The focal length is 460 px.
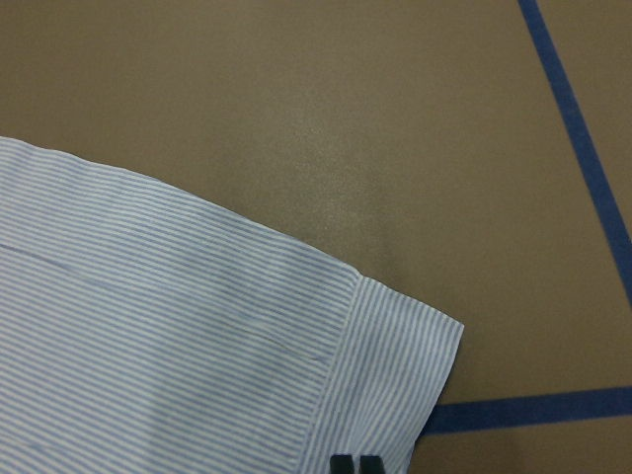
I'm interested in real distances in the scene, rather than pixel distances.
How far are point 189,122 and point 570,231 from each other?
183mm

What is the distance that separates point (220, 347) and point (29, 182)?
125mm

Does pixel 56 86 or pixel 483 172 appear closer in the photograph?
pixel 483 172

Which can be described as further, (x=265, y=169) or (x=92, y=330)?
(x=265, y=169)

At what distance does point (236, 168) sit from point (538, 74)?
159 millimetres

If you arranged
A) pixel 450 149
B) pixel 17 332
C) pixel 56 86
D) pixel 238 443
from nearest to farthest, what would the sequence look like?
pixel 238 443 → pixel 17 332 → pixel 450 149 → pixel 56 86

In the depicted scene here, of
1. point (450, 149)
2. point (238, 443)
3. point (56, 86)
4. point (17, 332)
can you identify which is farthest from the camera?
point (56, 86)

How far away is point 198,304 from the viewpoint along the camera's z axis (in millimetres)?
188

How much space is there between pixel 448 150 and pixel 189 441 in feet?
0.543

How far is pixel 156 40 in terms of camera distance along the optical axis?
24.9 cm

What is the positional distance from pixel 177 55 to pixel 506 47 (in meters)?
0.174

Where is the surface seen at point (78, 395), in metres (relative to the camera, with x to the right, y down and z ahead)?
(-0.092, 0.062, 0.175)

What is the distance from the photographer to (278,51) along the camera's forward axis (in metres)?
0.243

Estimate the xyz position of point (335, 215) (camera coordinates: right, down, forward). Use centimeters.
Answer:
(0.8, -0.9, 20.3)

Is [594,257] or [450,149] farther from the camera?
[450,149]

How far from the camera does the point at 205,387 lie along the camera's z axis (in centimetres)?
17.4

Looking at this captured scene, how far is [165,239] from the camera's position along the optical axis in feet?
0.659

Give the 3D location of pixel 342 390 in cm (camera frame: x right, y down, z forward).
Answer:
(0.9, 5.8, 17.1)

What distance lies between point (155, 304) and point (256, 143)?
0.287 feet

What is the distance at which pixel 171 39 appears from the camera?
0.819 ft

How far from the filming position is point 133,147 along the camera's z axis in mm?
222

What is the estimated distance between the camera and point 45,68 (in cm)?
24.4

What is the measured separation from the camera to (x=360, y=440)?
163mm
